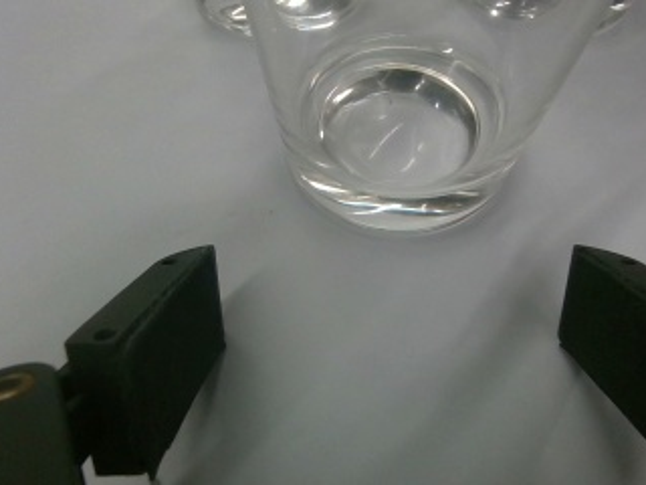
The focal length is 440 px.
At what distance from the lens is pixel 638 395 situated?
0.220 ft

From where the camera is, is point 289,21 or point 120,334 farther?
point 289,21

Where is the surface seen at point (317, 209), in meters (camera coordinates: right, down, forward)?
(-0.001, -0.009, 0.123)

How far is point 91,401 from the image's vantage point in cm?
6.3

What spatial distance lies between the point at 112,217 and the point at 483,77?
122 millimetres

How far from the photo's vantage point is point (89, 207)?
0.127 m

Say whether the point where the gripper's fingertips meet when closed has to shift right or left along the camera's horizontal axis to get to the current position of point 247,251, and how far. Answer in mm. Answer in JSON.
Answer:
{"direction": "left", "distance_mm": 36}

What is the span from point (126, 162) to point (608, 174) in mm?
142

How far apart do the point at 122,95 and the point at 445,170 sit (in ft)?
0.349

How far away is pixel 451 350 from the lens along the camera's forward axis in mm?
102

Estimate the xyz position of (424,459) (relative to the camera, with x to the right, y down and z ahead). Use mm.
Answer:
(22, 46, 92)

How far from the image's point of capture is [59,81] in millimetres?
151

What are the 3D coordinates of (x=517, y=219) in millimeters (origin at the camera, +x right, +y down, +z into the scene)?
(54, -6, 117)

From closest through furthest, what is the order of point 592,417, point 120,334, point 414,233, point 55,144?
point 120,334, point 592,417, point 414,233, point 55,144

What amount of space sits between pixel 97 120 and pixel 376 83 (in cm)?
8.9

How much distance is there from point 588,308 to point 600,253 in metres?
0.011

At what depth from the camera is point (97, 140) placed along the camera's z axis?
0.138 meters

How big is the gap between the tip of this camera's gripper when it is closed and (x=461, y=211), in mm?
27

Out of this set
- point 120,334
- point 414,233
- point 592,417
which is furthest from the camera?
point 414,233

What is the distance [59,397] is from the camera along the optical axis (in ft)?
0.188

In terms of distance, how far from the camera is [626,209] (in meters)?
0.117

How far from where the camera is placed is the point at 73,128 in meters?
0.141

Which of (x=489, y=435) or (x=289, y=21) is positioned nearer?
(x=489, y=435)

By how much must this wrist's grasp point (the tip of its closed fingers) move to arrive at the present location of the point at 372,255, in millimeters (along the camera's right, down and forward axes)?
(-3, -4, 2)

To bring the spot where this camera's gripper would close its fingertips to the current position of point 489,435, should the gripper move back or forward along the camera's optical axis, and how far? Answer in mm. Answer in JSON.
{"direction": "back", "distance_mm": 19}

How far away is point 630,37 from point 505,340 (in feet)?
0.411
